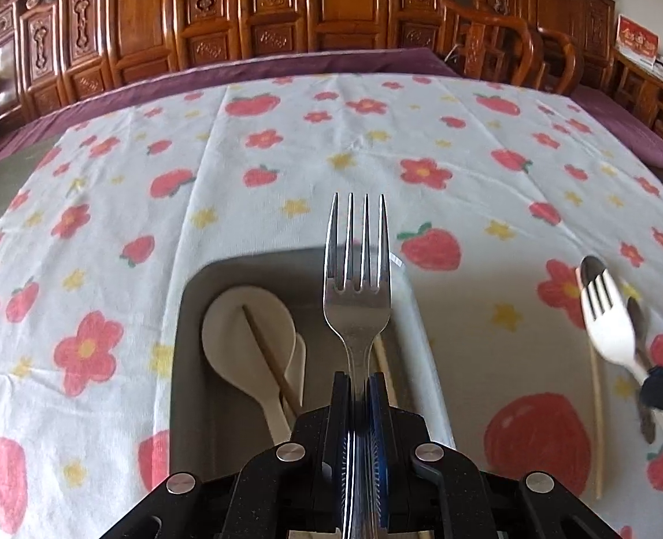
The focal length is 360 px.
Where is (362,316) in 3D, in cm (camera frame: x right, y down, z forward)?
(1.2, 1.8, 13.5)

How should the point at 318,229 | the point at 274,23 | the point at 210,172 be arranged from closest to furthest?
the point at 318,229 → the point at 210,172 → the point at 274,23

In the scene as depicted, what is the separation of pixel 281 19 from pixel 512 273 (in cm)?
111.9

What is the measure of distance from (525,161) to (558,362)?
0.271 metres

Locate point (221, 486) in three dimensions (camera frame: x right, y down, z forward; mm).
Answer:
(-27, 51, 70)

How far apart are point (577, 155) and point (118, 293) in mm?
567

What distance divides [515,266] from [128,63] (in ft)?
4.350

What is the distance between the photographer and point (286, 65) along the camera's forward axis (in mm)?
909

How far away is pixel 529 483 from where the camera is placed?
58 mm

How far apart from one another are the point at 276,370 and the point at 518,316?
17.1cm

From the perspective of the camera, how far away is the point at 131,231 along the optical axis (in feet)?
0.967

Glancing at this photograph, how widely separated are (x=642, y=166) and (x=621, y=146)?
60 millimetres

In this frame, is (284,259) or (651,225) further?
(651,225)

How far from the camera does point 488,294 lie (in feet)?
0.796

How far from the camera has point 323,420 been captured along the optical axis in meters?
0.094

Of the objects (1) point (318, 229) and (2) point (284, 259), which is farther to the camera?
(1) point (318, 229)

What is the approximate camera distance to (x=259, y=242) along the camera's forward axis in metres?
0.279

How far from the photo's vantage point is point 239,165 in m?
0.354

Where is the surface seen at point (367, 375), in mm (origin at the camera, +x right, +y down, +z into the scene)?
(13, 37, 121)

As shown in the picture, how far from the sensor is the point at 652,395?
10.9cm

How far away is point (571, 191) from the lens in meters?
0.337

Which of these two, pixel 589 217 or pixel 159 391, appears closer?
pixel 159 391

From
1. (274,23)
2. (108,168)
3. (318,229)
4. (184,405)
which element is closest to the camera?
(184,405)
